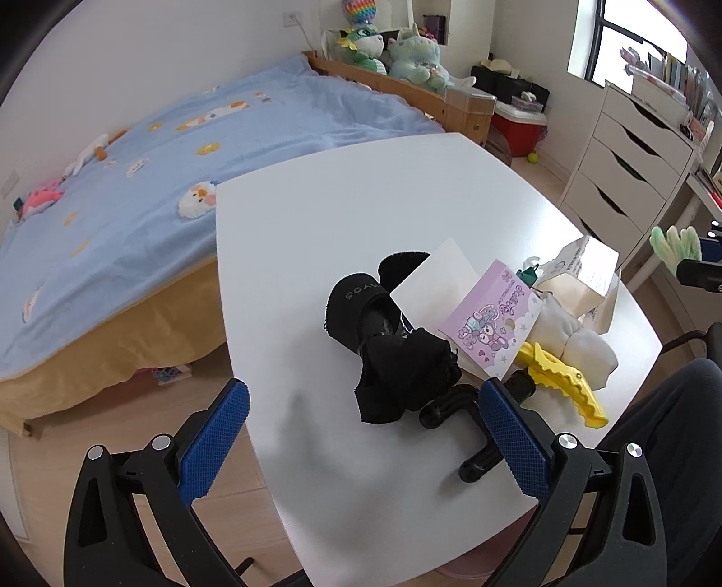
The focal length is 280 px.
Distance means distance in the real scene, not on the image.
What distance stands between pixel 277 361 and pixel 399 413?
0.080 m

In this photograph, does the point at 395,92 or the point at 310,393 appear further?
the point at 395,92

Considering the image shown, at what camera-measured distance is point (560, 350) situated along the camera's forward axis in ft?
0.436

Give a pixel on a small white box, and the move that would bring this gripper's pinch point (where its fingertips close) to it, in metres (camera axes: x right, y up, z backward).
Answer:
(582, 270), offset (0.146, 0.059, -0.012)

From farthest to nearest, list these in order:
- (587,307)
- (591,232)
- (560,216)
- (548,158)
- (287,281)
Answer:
(548,158) → (591,232) → (560,216) → (287,281) → (587,307)

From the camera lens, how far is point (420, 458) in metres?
0.130

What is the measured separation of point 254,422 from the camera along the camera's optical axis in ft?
0.459

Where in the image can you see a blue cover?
[136, 189]

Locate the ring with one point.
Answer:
(675, 245)

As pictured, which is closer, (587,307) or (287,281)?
(587,307)

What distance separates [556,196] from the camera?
1090mm

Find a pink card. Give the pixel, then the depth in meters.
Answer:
(492, 318), 0.135 meters

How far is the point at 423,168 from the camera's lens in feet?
0.896

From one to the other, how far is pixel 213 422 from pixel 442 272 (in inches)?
5.35

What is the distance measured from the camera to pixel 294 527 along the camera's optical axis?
10.8 centimetres

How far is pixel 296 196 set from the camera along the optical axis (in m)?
0.247

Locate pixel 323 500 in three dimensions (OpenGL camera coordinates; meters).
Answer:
(-0.021, -0.101, -0.117)

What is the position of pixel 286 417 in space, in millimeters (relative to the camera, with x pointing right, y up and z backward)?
(-43, -62, -142)

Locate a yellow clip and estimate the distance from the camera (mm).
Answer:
(564, 384), 118 mm

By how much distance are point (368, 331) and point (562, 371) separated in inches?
4.22

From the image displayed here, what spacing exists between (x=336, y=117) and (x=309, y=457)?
2.129 feet

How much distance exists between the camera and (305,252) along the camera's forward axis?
0.207 m
